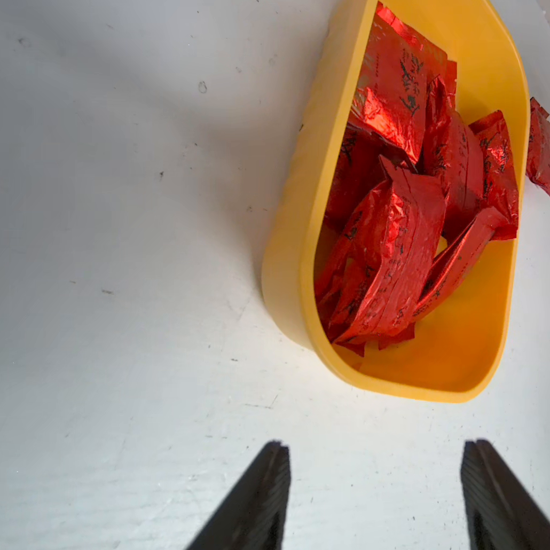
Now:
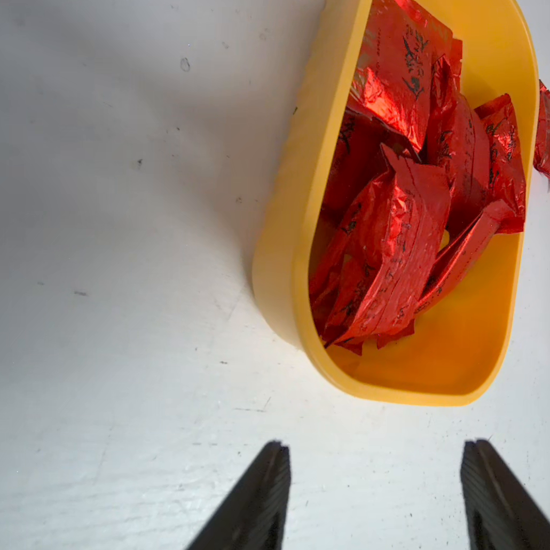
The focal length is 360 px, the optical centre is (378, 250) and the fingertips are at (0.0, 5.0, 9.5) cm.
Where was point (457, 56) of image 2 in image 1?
[451, 76]
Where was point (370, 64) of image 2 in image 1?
[369, 85]
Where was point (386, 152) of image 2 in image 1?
[384, 163]
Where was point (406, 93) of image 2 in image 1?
[403, 110]
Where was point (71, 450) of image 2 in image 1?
[96, 437]
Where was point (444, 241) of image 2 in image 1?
[440, 247]
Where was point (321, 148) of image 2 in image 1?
[325, 159]
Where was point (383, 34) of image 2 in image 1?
[381, 57]
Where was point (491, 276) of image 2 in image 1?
[487, 281]
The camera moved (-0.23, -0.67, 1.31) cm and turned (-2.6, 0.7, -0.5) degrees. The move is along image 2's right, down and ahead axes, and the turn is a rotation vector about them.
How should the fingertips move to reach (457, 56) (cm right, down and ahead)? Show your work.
Match in image 1: (451, 76)
Lens distortion: small
With the camera's turn undone = (451, 76) rotated by (2.6, -0.7, 0.5) degrees = (450, 56)
Shift in x = 450 - 457 = -7 px, too small to triangulate
Depth ≈ 26.0 cm
Right of the camera ≈ 5.7 cm
Down from the camera ≈ -13.2 cm
From the fingertips = (right, down, depth) - fingertips = (5.7, -13.2, 26.0) - (0.0, 5.0, 9.5) = (5.7, -18.2, 16.5) cm
Is that point where the fingertips would close? no
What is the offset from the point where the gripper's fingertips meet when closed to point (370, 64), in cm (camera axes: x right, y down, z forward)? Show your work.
Match in image 1: (369, 85)
Lens distortion: small
With the camera's turn undone = (369, 85) rotated by (2.6, -0.7, 0.5) degrees = (366, 65)
Shift in x = 366 - 370 = -4 px, too small to triangulate
Depth ≈ 16.7 cm
Right of the camera ≈ -0.4 cm
Down from the camera ≈ -8.1 cm
From the fingertips = (right, down, depth) - fingertips = (-0.4, -8.1, 16.7) - (0.0, 5.0, 9.5) = (-0.4, -13.1, 7.2) cm
Is that point where the fingertips would close? no
